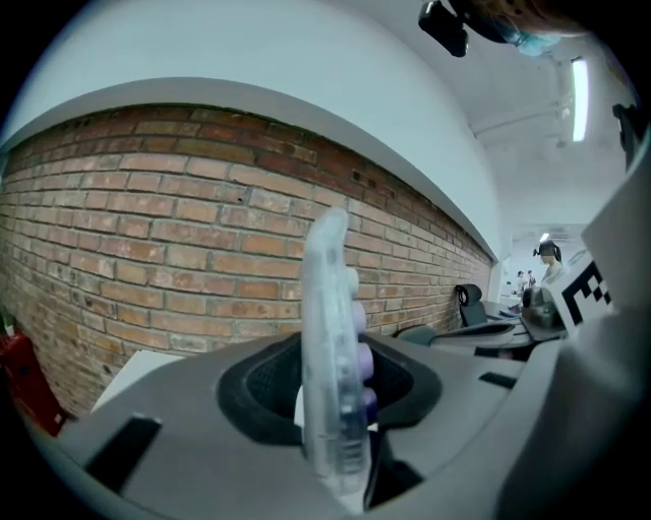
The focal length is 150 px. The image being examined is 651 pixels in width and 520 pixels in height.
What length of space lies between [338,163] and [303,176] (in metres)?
0.137

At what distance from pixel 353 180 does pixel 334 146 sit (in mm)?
131

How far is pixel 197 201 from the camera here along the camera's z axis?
0.296 metres

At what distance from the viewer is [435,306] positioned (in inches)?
31.75

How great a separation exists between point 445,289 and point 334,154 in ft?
3.335

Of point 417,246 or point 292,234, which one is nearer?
point 292,234

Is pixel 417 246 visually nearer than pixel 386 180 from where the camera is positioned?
No

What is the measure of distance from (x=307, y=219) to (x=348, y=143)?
266mm

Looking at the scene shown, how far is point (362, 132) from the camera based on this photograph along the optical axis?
33.5 centimetres

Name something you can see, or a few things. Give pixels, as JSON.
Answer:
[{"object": "calculator", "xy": [330, 334]}]

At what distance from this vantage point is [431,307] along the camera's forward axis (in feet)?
2.562

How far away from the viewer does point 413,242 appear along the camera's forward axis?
0.649 m

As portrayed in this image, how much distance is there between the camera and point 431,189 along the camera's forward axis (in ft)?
1.750

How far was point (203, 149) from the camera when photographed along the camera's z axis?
0.283m

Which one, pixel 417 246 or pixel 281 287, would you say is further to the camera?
pixel 417 246

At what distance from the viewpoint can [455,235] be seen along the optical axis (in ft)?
2.930

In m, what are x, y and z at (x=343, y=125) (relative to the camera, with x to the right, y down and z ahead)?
(0.047, -0.350, 0.321)

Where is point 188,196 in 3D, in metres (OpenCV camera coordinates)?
(-0.331, -0.155, 0.284)
